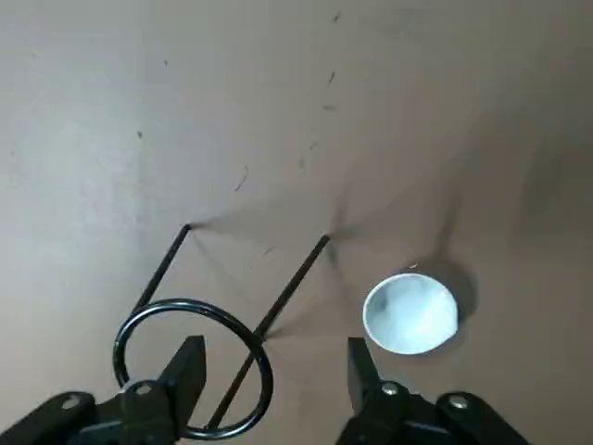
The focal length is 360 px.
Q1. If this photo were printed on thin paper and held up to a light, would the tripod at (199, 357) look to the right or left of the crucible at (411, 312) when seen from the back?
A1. right

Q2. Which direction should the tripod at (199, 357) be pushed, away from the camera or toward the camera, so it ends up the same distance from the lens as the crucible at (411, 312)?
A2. away from the camera

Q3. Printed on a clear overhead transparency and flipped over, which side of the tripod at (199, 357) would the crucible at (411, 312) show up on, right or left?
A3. left

